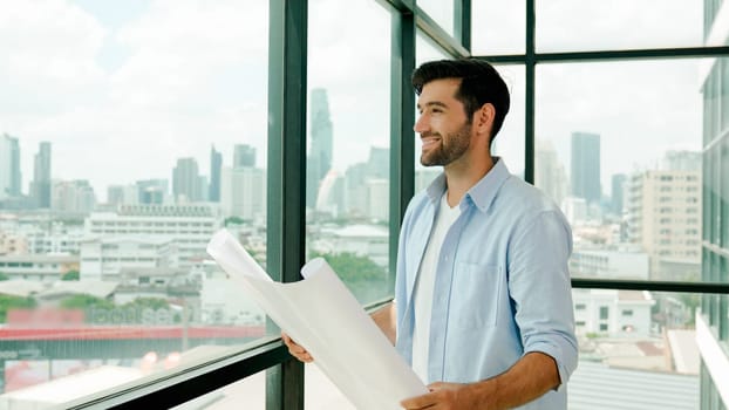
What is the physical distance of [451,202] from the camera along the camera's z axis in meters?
1.53

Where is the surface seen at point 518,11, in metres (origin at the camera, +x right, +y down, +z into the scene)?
(0.80, -1.00, 4.12)

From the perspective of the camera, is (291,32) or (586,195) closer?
(291,32)

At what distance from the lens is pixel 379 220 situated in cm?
279

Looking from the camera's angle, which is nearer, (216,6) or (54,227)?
(54,227)

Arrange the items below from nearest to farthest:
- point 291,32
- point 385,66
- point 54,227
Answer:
1. point 54,227
2. point 291,32
3. point 385,66

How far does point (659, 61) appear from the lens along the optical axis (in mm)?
3922

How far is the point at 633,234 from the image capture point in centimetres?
393

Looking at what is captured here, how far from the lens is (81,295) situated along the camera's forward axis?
1.27m

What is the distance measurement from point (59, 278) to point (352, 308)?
53 cm

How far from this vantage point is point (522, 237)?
4.24ft

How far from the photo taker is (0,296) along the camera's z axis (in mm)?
1124

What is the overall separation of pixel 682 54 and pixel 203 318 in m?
3.05

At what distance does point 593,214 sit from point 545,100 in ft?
2.06

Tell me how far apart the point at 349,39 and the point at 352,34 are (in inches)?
1.3

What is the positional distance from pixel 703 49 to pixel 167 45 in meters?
3.07

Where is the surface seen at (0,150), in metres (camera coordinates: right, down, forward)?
(-0.52, -0.08, 1.13)

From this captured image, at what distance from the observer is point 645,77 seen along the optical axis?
3.95 meters

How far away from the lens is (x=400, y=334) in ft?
4.97

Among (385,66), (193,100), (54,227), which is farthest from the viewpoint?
(385,66)

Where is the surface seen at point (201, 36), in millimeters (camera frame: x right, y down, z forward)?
(-330, -340, 1614)

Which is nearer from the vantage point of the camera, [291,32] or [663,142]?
[291,32]

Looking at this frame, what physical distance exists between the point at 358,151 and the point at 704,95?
213cm
